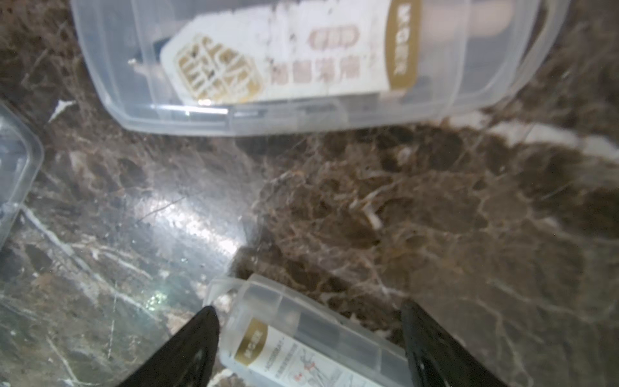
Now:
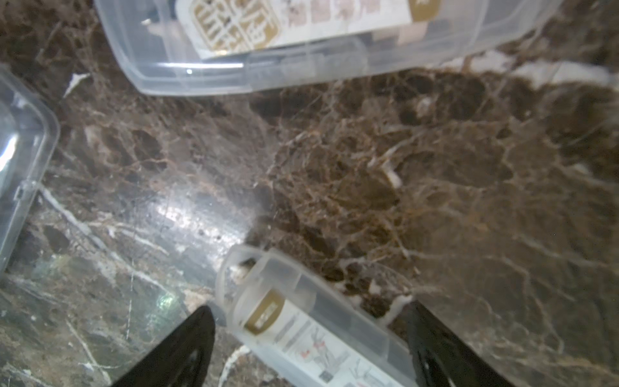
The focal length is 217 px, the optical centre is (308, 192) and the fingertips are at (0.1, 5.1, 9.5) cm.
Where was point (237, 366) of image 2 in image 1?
out of view
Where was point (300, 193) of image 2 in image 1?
[283, 229]
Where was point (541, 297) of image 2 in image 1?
[512, 338]
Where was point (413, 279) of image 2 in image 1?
[391, 315]
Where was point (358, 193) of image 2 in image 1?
[340, 232]
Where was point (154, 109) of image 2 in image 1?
[140, 139]
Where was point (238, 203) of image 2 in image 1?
[222, 234]
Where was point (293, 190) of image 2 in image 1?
[277, 225]
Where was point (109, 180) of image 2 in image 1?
[94, 204]
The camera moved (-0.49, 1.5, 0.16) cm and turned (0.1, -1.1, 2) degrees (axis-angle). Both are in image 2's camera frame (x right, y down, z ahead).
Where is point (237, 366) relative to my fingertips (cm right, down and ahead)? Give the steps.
Match in image 1: out of view, so can't triangulate
Depth by eye ≈ 12.7 cm
Right of the camera ≈ -4.2 cm
Down from the camera ≈ 9.5 cm
From the fingertips = (right, down, depth) - fingertips = (-4.2, 9.5, 12.7) - (0.1, 5.1, 9.5) = (-4.3, 4.4, 3.2) cm
If I closed now, would that point be between the fingertips? no
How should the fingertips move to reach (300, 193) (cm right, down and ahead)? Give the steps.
Match in image 1: (283, 229)
Lens distortion: small
Without the rotation = (283, 229) rotated by (-0.1, 1.1, -2) degrees = (289, 230)
Parallax in y = 230 - 193 = 37 px
Pixels from centre = 230 - 192 = 38 px
Depth = (focal length · move down - pixels from centre · move ahead) / parallax = (217 · 1.5 - 38 · 0.16) / 37 = (325.5 - 6.08) / 37 = 319.42 / 37 = 8.6 cm
Right of the camera = (x - centre x) · depth / focal length = (300 - 308) · 8.6 / 217 = -0.3 cm
Down from the camera = (y - centre y) · depth / focal length = (193 - 192) · 8.6 / 217 = 0.0 cm
From the fingertips = (right, down, depth) - fingertips = (-0.3, 0.0, 8.6) - (0.1, 5.1, 9.5) = (-0.4, -5.1, -0.9) cm
If I closed now, would that point be between the fingertips? no
